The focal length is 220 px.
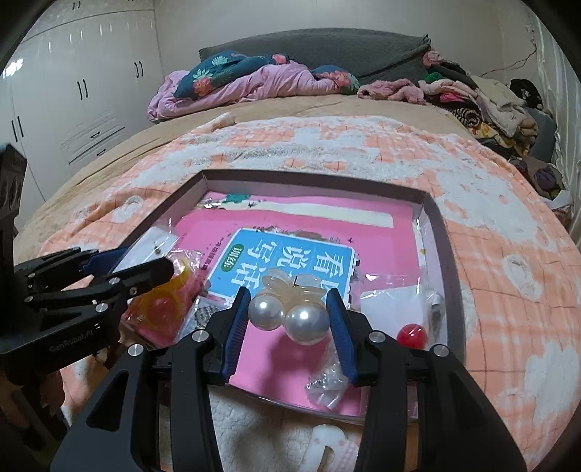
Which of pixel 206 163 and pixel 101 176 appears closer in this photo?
pixel 206 163

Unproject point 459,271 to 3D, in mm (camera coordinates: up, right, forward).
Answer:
(-32, 167, 169)

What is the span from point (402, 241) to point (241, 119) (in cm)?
80.4

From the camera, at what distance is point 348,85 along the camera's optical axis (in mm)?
1133

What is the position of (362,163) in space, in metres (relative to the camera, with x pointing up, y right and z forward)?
(0.131, 0.128, 0.358)

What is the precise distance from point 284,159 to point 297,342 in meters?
0.34

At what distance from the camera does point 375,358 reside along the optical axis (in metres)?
0.07

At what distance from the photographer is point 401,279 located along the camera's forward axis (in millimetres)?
180

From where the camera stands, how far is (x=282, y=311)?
0.11 m

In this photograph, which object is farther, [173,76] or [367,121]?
[173,76]

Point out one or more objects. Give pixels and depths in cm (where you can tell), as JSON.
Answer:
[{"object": "red bead", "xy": [410, 336], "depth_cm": 9.3}, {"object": "pearl hair clip", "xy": [291, 316], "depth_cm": 10.7}, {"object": "blue label", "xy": [283, 265]}, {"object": "white-pink hair clip", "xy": [327, 447]}]

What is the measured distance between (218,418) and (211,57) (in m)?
1.79

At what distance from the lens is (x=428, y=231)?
0.20 metres

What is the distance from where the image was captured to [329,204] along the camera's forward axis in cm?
26.0

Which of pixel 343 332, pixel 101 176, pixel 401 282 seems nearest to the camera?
pixel 343 332

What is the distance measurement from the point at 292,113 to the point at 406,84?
977 millimetres

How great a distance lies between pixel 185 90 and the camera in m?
1.11

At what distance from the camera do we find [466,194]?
274mm
